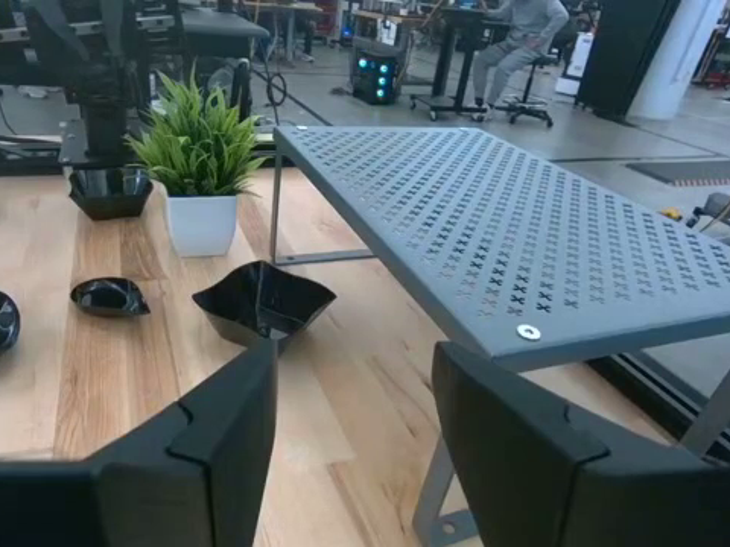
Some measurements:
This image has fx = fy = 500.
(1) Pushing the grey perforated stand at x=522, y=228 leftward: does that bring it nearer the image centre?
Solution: yes
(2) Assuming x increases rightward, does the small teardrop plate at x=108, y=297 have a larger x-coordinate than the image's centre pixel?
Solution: no
